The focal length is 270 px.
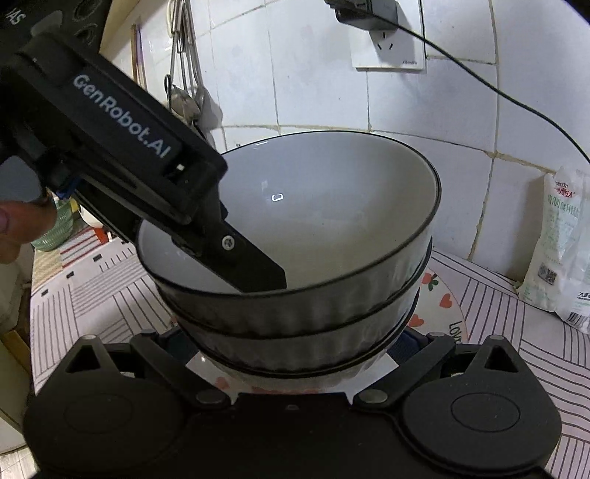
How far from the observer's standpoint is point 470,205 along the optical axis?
25.4 centimetres

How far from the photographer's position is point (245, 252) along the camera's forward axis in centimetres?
9.6

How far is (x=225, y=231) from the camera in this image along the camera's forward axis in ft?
0.29

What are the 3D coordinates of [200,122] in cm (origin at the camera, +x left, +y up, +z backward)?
(19.3, 28.2, -51.5)

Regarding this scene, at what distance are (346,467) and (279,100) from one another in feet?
1.38

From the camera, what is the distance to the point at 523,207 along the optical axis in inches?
8.20

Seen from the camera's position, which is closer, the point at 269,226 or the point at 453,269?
the point at 269,226

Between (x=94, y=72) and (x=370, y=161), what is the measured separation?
12.1cm

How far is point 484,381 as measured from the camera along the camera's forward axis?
0.176 ft

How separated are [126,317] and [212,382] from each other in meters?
0.15

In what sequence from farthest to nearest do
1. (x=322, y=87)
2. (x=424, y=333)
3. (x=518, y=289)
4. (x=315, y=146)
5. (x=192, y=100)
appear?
1. (x=192, y=100)
2. (x=322, y=87)
3. (x=518, y=289)
4. (x=424, y=333)
5. (x=315, y=146)

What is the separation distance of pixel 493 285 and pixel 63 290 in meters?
0.55

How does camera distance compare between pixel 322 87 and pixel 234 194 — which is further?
pixel 322 87

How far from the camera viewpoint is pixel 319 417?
0.170ft

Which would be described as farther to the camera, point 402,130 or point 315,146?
point 402,130

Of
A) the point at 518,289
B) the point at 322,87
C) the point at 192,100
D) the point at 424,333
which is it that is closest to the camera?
the point at 424,333

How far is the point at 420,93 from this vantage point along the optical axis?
0.759 ft

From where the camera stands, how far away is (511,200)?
21.6 centimetres

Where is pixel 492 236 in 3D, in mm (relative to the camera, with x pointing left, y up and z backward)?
(-229, 21, -249)

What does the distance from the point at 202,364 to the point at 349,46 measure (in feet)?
1.16

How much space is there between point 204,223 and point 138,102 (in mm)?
39

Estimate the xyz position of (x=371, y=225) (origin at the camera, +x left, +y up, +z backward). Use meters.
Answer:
(-0.041, 0.015, -0.133)

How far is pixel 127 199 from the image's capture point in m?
0.07
